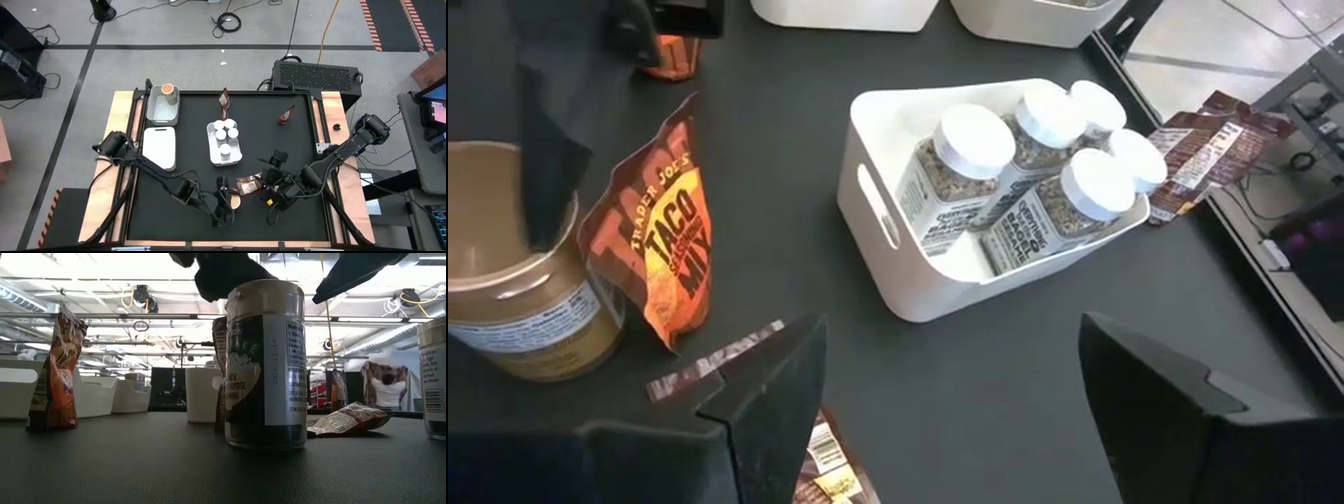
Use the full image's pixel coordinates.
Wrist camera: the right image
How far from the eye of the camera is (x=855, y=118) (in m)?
0.27

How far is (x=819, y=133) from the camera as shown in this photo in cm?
36.3

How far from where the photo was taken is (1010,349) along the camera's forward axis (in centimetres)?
32.1

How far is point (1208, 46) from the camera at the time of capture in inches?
116.50

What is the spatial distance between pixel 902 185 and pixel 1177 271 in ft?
0.98

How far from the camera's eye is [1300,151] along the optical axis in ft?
8.29

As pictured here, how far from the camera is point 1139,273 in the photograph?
0.40 m

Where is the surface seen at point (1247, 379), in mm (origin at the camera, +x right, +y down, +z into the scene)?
(301, 107, 383)

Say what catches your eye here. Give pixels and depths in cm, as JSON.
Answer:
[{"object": "taco-mix packet", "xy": [659, 252], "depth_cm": 19.1}]

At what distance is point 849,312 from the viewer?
0.29 metres

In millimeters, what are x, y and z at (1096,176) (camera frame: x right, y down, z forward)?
(118, -47, 266)

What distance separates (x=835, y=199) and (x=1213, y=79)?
3263 millimetres

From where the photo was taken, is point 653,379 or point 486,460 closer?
point 486,460

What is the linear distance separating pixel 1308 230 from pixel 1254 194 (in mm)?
313

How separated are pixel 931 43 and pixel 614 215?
1.326ft

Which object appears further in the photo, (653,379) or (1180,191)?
(1180,191)

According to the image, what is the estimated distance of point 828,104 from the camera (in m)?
0.38
